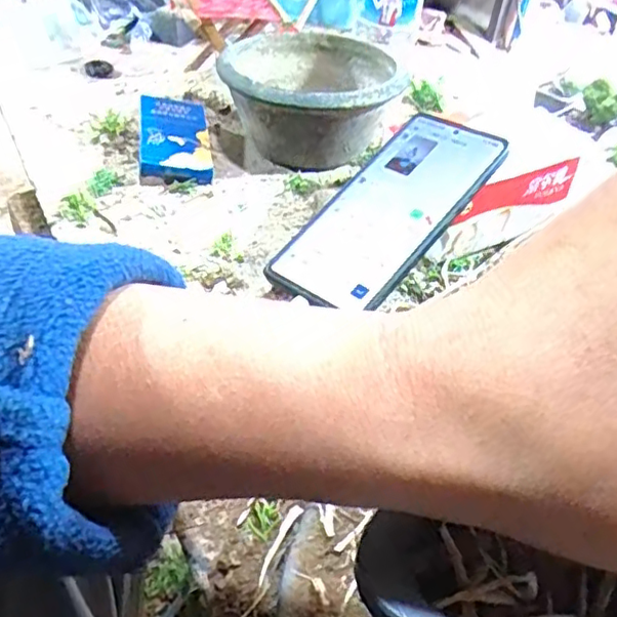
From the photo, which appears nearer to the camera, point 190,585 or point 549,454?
point 549,454

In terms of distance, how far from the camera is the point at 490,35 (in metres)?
2.304

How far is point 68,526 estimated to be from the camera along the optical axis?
13.7 cm

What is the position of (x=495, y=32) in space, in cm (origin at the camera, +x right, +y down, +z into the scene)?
(68.3, -100.8, 229.8)

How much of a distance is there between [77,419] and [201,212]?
348mm

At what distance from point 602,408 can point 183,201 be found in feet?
1.354

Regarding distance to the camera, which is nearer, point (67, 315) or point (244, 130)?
point (67, 315)

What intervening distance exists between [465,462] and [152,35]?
7.133ft

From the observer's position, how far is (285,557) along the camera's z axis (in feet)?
0.879

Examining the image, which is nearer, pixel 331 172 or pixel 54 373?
pixel 54 373

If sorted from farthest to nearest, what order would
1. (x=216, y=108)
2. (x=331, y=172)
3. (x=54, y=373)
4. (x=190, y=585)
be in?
(x=190, y=585) → (x=216, y=108) → (x=331, y=172) → (x=54, y=373)

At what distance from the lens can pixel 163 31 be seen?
2.050m

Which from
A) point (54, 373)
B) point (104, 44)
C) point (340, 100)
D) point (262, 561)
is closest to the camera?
point (54, 373)

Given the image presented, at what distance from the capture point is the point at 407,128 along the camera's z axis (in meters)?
0.428

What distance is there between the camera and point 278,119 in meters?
0.481

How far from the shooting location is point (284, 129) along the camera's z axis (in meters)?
0.488

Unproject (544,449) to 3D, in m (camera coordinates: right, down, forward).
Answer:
(0.042, 0.025, 0.112)

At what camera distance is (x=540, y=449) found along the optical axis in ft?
0.369

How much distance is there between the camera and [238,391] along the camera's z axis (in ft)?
0.428

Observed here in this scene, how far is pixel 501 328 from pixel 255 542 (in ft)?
0.647

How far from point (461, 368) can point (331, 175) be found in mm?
420

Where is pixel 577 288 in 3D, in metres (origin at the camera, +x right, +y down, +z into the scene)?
(0.050, -0.004, 0.117)

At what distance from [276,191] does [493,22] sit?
2.114m
